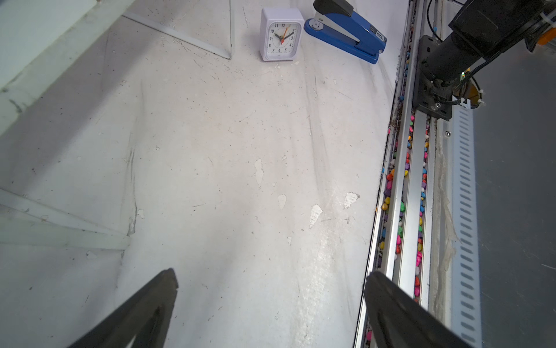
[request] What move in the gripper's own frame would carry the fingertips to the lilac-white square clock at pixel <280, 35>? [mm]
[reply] right by 11; up by 128; forward by 293
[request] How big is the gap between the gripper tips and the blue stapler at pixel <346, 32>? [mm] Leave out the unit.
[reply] 419
